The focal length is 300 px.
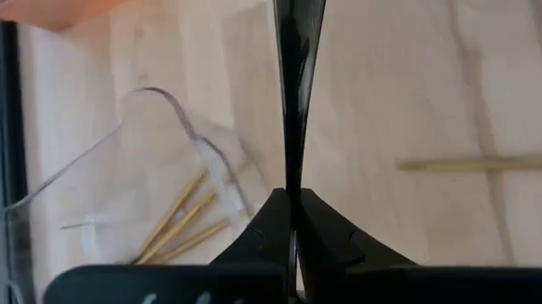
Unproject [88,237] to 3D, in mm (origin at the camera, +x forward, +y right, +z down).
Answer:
(334, -208, 97)

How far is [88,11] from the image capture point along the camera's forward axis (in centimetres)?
34.4

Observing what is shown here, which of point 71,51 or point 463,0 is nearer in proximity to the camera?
point 463,0

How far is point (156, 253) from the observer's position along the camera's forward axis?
0.986 feet

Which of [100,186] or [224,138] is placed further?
[100,186]

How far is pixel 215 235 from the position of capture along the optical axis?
0.28 m

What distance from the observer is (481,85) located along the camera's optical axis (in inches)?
8.45

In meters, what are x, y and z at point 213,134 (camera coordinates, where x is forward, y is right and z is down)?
(0.286, -0.055, -0.017)

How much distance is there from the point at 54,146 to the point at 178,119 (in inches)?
7.23

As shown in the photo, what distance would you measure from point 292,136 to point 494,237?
0.20m

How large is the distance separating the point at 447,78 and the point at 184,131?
23.0cm

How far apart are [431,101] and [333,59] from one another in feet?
0.27

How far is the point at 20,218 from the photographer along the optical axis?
14.30 inches

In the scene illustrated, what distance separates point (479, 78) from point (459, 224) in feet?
0.34

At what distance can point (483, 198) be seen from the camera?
210 millimetres

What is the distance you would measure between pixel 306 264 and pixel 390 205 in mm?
167

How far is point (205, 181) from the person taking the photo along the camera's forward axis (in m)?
0.29

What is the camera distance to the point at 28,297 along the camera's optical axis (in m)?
0.35

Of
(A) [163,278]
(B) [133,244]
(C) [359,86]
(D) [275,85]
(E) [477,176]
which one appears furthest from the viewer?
(B) [133,244]

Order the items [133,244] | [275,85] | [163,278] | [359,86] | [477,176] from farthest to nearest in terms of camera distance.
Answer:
1. [133,244]
2. [275,85]
3. [359,86]
4. [477,176]
5. [163,278]

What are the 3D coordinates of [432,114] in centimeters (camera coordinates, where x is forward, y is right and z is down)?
(22.4, 11.9, -2.7)

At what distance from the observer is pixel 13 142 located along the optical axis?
0.37 m

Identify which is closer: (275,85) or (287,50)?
(287,50)
